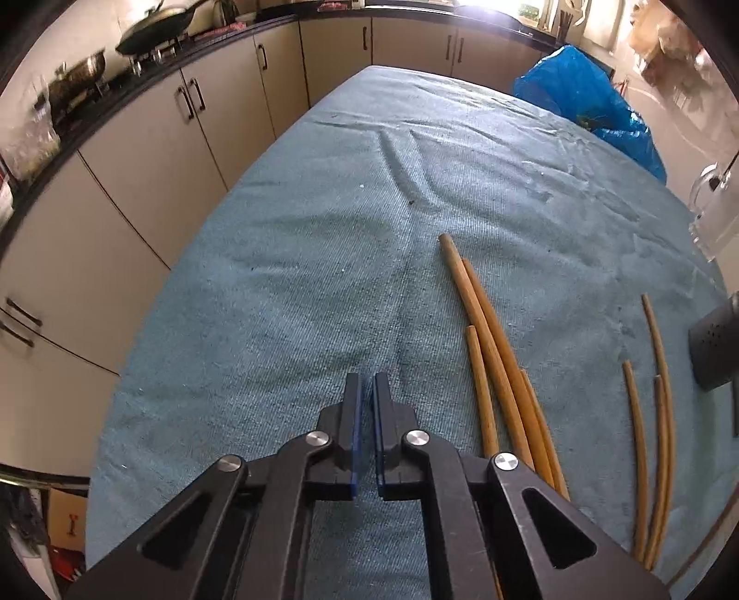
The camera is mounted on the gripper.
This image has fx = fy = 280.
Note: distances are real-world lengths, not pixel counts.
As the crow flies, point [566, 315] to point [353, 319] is 13 cm.
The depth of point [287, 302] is 15 cm.
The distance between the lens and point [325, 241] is 16 cm.
